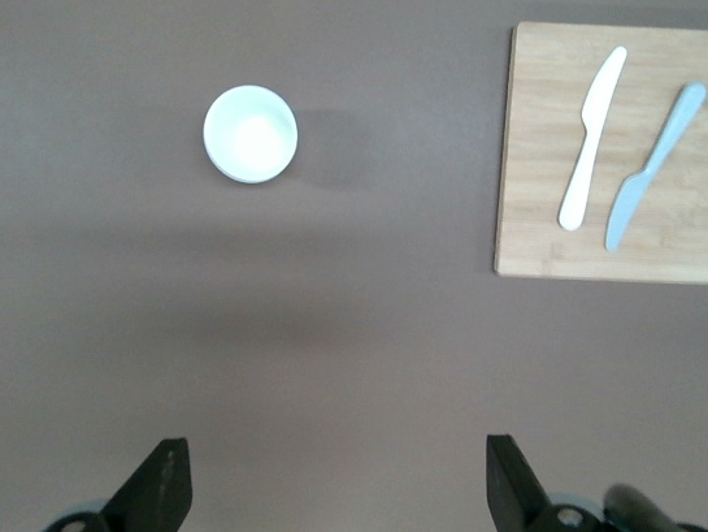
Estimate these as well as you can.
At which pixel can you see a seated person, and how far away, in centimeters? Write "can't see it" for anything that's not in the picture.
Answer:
can't see it
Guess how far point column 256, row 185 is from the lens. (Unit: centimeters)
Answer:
about 49.8 centimetres
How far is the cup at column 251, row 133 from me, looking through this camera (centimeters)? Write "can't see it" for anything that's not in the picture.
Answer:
about 43.8 centimetres
